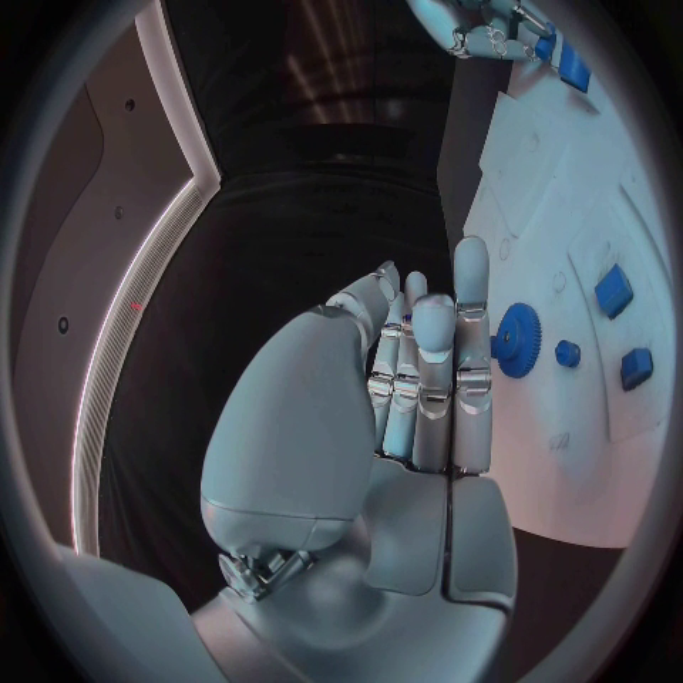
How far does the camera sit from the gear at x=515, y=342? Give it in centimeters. About 13.6 cm
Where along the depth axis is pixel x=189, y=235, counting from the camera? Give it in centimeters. About 109.8 cm
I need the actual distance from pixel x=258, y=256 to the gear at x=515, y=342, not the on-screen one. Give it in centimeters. About 102.4 cm
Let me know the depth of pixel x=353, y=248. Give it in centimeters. About 83.7 cm
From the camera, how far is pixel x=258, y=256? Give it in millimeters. About 894 mm
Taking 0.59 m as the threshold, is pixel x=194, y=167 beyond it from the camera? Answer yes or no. Yes
